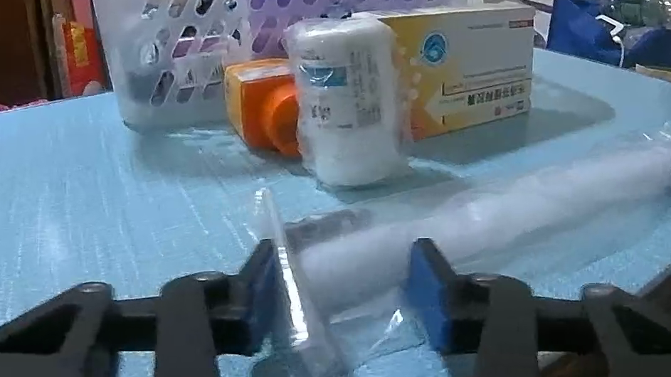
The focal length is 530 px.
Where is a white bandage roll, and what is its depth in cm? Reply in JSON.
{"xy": [349, 102], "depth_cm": 22.2}
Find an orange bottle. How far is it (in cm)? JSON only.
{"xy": [267, 112], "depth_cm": 27.0}
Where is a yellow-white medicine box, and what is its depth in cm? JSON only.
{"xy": [473, 70], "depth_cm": 30.2}
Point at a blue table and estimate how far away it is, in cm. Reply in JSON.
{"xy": [60, 183], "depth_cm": 24.9}
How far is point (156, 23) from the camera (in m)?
0.30
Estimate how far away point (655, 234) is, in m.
0.19
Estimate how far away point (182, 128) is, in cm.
32.3
